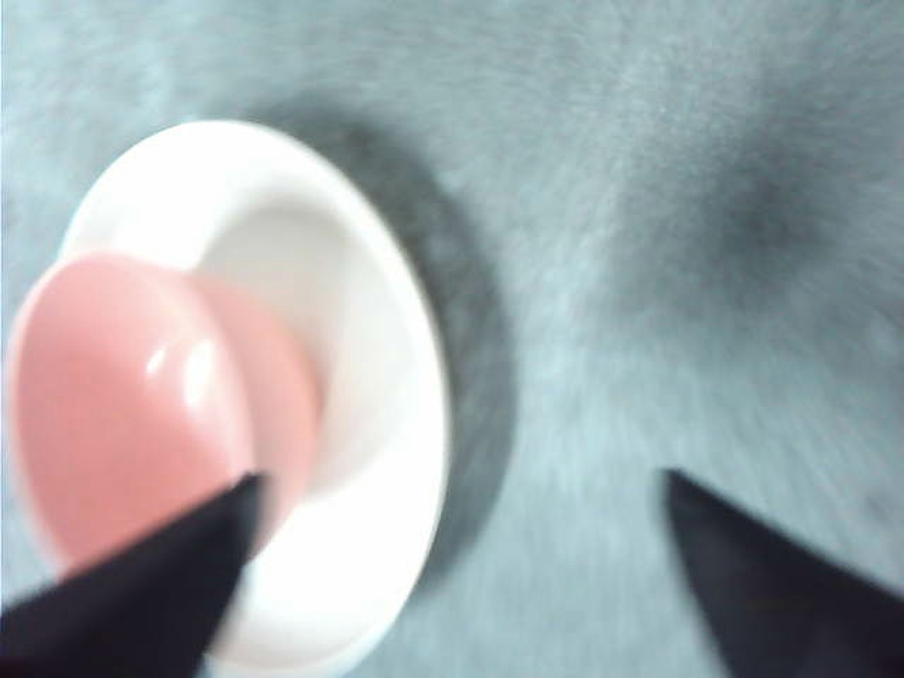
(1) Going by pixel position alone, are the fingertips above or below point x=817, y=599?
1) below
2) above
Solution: 2
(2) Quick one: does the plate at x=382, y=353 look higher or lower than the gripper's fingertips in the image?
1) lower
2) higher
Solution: 2
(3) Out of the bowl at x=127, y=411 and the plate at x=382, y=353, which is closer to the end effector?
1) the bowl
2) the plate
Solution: 2
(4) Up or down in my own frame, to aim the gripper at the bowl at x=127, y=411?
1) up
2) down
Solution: 2
